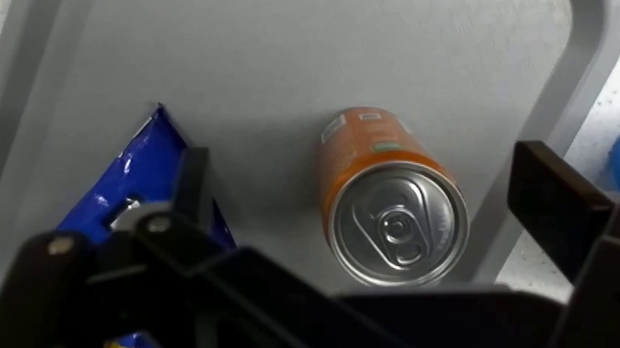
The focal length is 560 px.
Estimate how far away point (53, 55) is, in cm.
32.0
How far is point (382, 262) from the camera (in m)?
0.219
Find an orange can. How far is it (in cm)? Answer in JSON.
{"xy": [395, 215], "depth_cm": 21.5}
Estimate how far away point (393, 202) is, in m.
0.215
